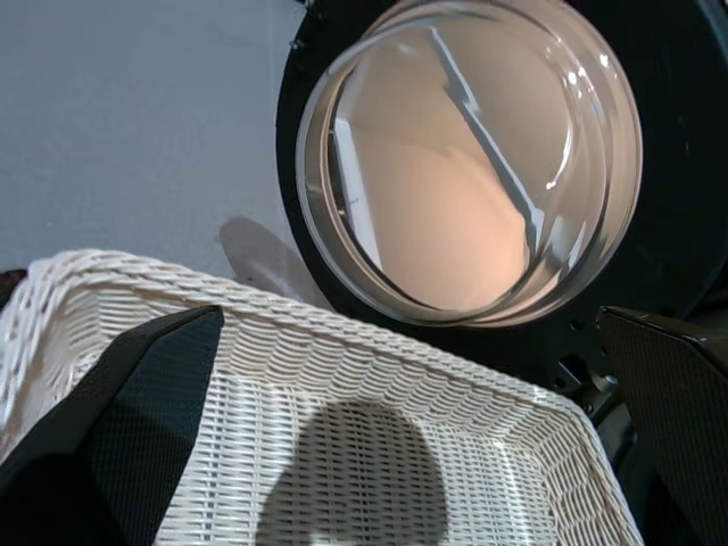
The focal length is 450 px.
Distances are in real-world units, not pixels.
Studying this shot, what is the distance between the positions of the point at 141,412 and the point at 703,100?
34.8cm

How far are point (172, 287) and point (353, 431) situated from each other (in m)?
0.17

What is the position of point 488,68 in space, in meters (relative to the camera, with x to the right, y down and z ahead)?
(0.093, -0.153, 0.322)

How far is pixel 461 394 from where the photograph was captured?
0.36 m

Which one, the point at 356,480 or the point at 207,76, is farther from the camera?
the point at 207,76

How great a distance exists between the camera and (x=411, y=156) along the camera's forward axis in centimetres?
36.3

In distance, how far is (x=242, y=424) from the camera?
0.28 meters

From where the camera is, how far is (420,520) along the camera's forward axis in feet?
1.04

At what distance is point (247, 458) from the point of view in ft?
0.88

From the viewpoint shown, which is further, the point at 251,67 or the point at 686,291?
the point at 251,67

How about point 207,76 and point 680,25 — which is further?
point 207,76

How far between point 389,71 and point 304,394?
25.6 centimetres

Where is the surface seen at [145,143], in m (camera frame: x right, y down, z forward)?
(-0.385, -0.240, 0.784)

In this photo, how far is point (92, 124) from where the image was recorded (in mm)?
752

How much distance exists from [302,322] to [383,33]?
0.23 meters

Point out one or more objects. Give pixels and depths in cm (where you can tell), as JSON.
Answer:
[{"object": "basket", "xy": [342, 375], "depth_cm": 31.4}, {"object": "round glass door", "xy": [466, 160]}]

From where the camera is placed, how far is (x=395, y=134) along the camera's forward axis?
0.36 metres

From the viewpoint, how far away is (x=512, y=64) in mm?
315
